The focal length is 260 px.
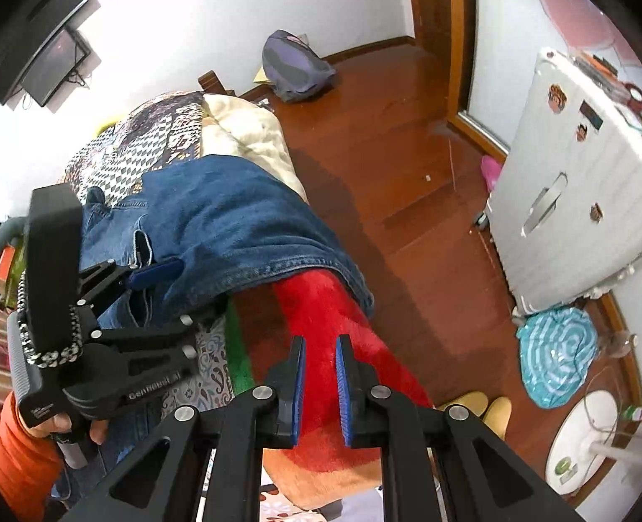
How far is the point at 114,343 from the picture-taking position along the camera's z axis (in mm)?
104

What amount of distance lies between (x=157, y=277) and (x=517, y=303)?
76.6 cm

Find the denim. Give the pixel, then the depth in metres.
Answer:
(233, 218), 0.204 metres

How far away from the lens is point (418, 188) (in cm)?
84.1

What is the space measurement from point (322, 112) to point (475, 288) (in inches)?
41.48

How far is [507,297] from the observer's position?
622mm

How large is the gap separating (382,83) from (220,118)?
1099mm

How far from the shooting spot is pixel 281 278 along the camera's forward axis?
186mm

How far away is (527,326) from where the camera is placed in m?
0.551

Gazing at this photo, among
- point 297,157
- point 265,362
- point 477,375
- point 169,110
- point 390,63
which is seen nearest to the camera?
point 265,362

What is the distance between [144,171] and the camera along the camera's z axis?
0.344 meters

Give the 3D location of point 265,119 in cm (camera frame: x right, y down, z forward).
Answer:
(-12.0, -31.0, 49.0)

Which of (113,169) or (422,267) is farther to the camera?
(422,267)

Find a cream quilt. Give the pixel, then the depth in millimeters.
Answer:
[250,130], 453 millimeters

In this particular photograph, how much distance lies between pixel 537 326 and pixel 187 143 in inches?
36.70

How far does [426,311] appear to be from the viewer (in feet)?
2.219

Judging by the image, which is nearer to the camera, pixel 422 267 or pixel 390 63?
pixel 422 267

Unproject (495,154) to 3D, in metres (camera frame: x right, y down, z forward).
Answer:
(0.662, -0.417, 0.755)

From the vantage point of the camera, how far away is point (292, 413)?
67mm
